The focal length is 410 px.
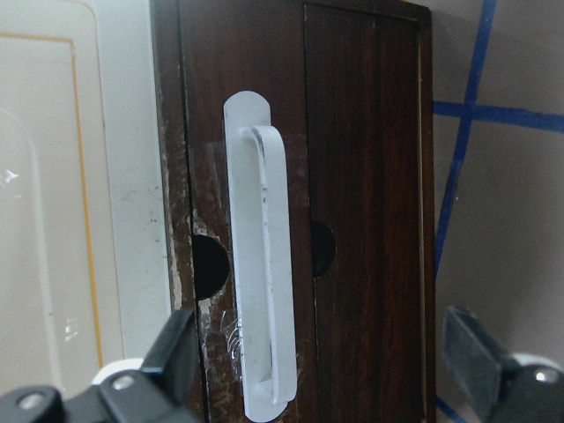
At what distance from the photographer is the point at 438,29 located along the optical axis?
0.305m

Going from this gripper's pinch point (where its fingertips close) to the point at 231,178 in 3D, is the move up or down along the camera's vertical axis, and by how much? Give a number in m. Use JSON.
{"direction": "up", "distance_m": 0.057}

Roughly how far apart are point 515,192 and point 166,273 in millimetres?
224

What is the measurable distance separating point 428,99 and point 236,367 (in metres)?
0.235

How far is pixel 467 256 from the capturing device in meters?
0.305

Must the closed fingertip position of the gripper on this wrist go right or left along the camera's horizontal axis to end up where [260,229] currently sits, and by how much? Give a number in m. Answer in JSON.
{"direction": "left", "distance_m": 0.028}

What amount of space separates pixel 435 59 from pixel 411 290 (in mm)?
177

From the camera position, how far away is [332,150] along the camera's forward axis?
279 mm

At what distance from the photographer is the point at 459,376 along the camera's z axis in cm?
13.0

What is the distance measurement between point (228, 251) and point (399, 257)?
5.41 inches

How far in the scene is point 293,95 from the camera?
0.262m

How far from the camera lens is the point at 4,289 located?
0.661 feet

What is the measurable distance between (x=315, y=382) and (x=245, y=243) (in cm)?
11.6

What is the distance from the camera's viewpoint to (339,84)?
0.913 feet

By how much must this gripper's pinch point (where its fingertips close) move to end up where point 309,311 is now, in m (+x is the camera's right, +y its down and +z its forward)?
(0.002, 0.030, 0.119)

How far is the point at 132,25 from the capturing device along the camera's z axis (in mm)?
217

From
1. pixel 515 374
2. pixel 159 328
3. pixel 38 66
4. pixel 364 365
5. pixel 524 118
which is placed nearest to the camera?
pixel 515 374

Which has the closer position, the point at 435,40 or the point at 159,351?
the point at 159,351

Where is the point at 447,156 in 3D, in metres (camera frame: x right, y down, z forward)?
(0.119, -0.040, 0.310)

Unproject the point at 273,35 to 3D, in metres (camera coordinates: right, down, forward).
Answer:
(-0.009, -0.107, 0.253)

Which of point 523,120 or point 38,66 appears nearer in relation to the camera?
point 38,66

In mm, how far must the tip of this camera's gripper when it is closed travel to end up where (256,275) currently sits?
92

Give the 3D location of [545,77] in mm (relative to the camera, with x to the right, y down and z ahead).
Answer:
(152, -78, 244)

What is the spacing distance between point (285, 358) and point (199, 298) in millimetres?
60

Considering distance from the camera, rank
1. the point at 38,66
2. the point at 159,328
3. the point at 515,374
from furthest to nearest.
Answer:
1. the point at 159,328
2. the point at 38,66
3. the point at 515,374

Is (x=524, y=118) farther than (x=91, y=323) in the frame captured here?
Yes

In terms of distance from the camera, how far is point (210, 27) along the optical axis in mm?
234
